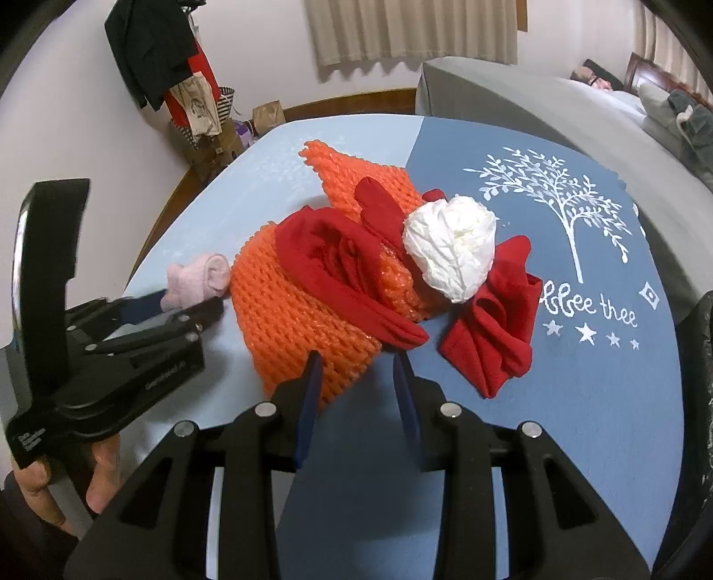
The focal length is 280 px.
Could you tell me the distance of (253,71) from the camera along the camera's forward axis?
1363 mm

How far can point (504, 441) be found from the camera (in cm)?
6.6

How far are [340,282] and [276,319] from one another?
0.157 feet

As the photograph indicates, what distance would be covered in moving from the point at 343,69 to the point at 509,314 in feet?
6.912

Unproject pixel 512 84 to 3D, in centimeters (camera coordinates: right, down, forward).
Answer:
(59.2, -80.2, 69.3)

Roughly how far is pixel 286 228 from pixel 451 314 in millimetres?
118

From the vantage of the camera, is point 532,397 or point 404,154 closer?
point 532,397

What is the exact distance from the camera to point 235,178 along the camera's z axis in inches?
12.79

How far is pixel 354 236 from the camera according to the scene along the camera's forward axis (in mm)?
134

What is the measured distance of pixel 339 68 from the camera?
1.462 metres

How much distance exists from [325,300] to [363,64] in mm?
2098

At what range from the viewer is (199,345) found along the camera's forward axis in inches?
4.61

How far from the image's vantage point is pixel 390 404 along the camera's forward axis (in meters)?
0.144

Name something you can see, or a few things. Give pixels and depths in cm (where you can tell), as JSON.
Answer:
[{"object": "black trash bag", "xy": [700, 357]}, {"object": "grey bed", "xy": [535, 112], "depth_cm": 56.5}, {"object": "net", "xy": [294, 312]}, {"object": "white crumpled paper ball", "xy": [450, 246], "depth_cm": 12.4}]

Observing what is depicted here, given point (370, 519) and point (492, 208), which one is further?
point (492, 208)

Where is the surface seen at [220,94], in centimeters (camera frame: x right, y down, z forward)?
(-72.2, -103.8, 101.1)

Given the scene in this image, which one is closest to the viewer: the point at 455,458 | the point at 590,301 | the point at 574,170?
the point at 455,458

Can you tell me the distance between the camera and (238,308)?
17.8 cm
